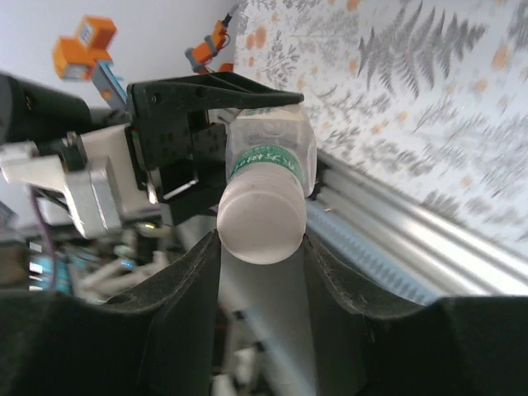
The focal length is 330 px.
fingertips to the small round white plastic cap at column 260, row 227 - 1.2cm
